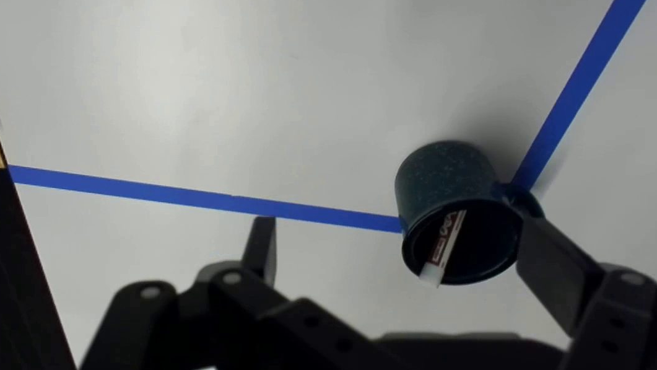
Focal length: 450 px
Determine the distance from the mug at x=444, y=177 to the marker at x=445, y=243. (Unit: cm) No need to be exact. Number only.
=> 6
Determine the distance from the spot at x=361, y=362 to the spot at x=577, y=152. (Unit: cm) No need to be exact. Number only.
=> 43
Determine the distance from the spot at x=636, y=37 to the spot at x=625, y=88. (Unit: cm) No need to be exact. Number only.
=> 5
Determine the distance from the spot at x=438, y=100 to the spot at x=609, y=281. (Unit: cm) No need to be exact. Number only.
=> 30
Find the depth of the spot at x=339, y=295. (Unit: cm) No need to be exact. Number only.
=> 58
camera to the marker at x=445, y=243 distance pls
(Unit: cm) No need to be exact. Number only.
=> 40
